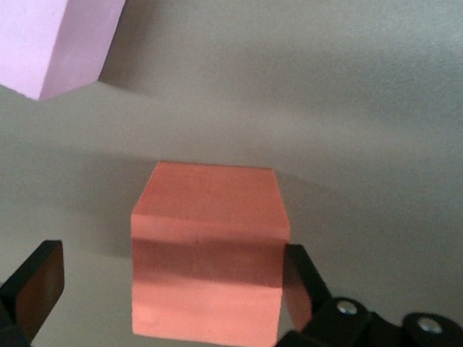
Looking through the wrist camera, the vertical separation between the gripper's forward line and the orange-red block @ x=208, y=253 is 12 mm up.
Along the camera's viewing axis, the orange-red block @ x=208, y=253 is 147 mm out.
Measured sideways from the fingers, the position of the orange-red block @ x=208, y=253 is 15 mm to the right.
